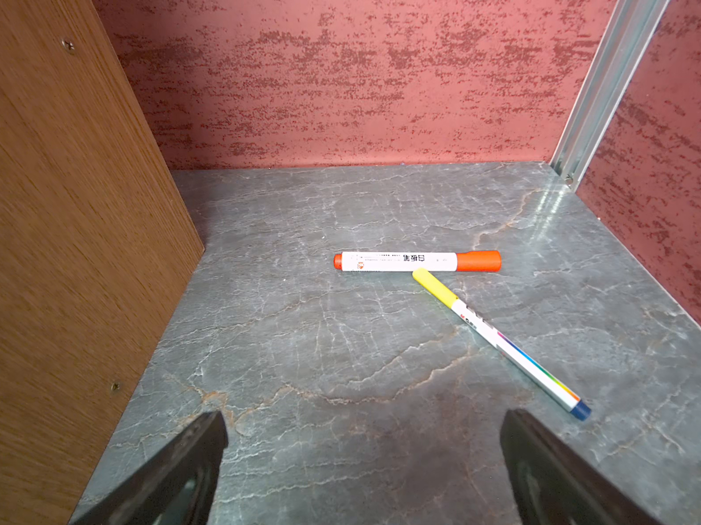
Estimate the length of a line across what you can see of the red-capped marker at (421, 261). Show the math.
Physical size ≈ 14.5 cm
Edges: (333, 261), (502, 261)
Apparent size = 502 - 333 = 169 px
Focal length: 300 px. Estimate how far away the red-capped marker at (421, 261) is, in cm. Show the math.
Distance = focal length · physical size / apparent size = 300 · 14.5 / 169 = 25.7 cm
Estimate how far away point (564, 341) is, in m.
0.22
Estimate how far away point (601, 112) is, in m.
0.37
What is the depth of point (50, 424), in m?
0.15
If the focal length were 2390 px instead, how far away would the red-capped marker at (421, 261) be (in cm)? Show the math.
Distance = focal length · physical size / apparent size = 2390 · 14.5 / 169 = 205.1 cm
